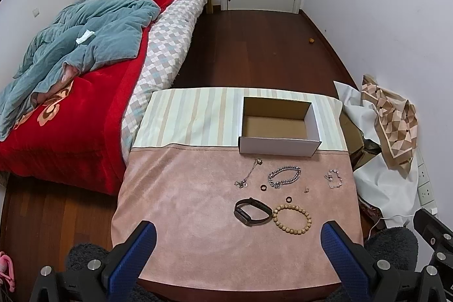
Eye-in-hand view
- Measure longest side of the black watch.
- About 3.0 inches, I think.
- depth of the white cardboard box
- 19.5 inches.
- Before the grasp: does the black watch fit within a 5 inches grip aperture? True or false?
- true
- Need the farther of the black watch and the striped cloth seen at column 187, row 116 from the camera.
- My answer is the striped cloth.
- Report the point-to-point distance between the black watch seen at column 244, row 216 and the white cardboard box seen at column 278, row 127.
- About 9.6 inches apart.
